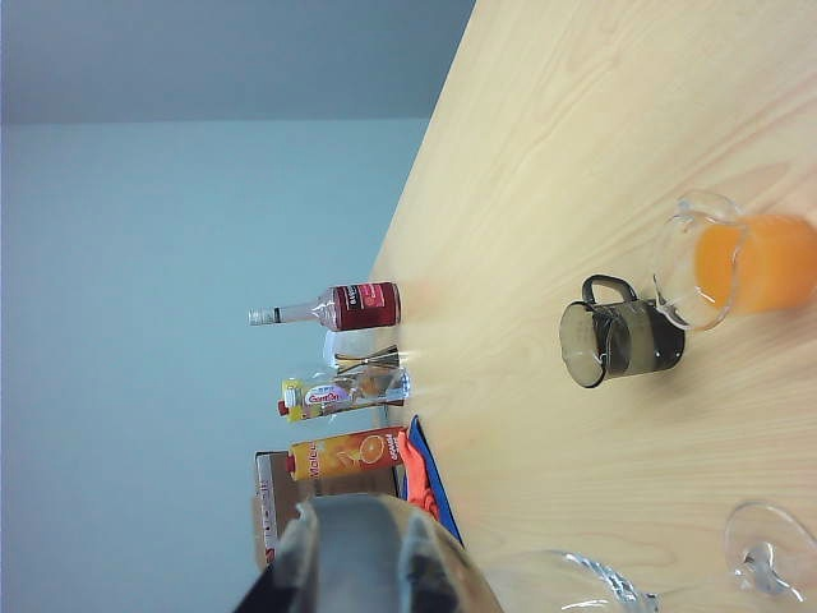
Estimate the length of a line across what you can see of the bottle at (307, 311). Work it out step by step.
True size ≈ 28.9 cm
Opposite edges: (249, 317), (398, 302)
Size in the image = sqrt((398 - 249)^2 + (317 - 302)^2) = 150 px
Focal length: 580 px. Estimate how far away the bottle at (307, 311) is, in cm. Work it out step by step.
Distance from the camera = focal length * true size / size in the image = 580 * 28.9 / 150 = 111.7 cm
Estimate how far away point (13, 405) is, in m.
2.06
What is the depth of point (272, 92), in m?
2.51
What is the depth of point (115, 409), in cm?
212.2
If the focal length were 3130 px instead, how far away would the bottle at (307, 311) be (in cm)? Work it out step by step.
Distance from the camera = focal length * true size / size in the image = 3130 * 28.9 / 150 = 603.0 cm
